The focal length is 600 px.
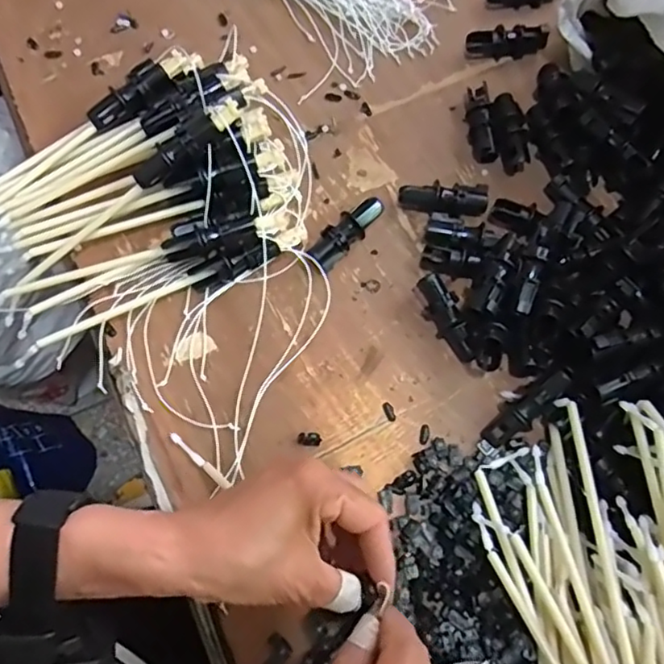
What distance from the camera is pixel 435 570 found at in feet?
1.25

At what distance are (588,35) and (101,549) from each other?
1.688 ft

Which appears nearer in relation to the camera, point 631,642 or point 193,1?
point 631,642

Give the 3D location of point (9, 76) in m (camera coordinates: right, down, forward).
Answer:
(-0.266, -0.210, 0.498)

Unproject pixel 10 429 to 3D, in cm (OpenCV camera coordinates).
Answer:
(-47.0, 14.2, 88.2)

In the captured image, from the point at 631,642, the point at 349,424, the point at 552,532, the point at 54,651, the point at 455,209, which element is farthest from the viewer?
the point at 455,209

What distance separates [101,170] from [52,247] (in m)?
0.07

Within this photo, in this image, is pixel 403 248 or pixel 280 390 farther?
pixel 403 248

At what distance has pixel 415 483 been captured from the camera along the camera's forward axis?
0.40 metres

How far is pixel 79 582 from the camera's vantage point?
279mm

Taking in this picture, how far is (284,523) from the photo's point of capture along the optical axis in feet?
0.94

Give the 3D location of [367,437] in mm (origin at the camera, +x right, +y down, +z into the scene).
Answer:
(25, 72, 414)

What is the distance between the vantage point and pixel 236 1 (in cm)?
53.1

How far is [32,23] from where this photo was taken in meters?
0.52

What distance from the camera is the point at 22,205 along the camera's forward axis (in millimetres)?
437

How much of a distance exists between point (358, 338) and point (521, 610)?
0.666ft

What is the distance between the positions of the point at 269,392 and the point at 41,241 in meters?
0.20

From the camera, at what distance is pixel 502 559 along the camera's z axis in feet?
1.22

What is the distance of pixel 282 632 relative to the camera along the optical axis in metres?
0.37

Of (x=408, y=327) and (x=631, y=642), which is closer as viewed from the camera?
(x=631, y=642)

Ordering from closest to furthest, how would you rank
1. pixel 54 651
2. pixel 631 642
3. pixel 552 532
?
pixel 54 651
pixel 631 642
pixel 552 532

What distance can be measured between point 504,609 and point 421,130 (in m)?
0.36

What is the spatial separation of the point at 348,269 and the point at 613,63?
0.841 feet
